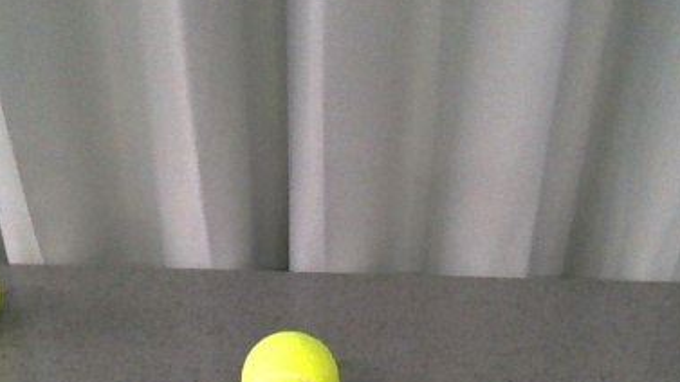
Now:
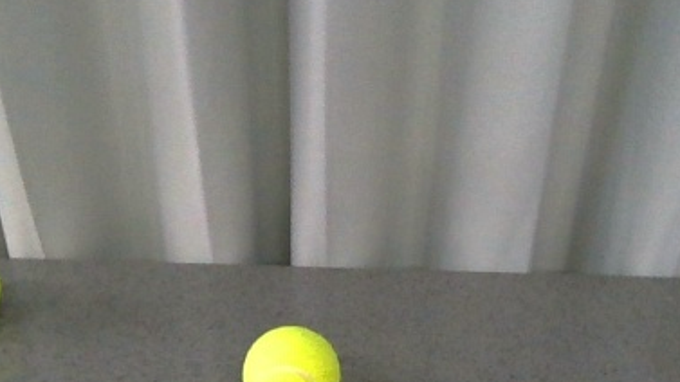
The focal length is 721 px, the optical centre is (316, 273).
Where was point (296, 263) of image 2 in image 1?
[295, 269]
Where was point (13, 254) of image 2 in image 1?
[12, 260]
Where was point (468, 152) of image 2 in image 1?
[465, 157]
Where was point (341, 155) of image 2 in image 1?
[339, 161]
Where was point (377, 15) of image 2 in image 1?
[375, 21]
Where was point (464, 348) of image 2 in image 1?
[462, 353]
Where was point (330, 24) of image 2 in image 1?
[328, 30]
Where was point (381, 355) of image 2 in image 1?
[379, 360]
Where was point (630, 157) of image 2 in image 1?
[627, 162]
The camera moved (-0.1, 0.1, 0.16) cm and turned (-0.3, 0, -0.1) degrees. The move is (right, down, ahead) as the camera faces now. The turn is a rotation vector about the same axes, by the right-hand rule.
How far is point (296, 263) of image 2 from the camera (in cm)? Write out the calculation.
Match in image 1: (295, 269)
Lens distortion: small
Without the rotation = (295, 269) rotated by (0.3, 0, 0.1) degrees = (295, 265)
Parallax in y = 265 - 263 = 2 px, too small to triangulate
Estimated depth ≈ 72.2 cm
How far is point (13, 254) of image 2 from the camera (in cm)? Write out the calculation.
Match in image 1: (12, 260)
Lens distortion: small
Without the rotation = (12, 260) rotated by (0.3, 0, 0.1) degrees = (12, 256)
Parallax in y = 256 - 254 = 2 px, too small to triangulate
Estimated depth ≈ 71.7 cm
